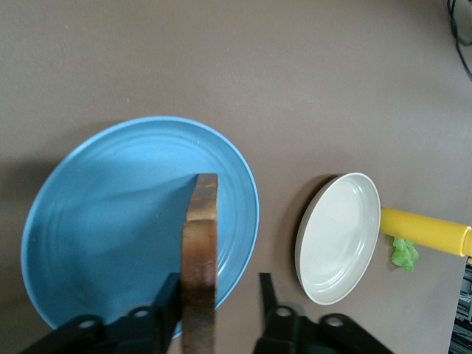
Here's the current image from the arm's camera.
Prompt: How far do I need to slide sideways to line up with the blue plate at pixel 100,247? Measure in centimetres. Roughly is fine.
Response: Estimate: 10 cm to the left.

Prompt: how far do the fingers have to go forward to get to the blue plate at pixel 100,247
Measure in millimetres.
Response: Around 62 mm forward.

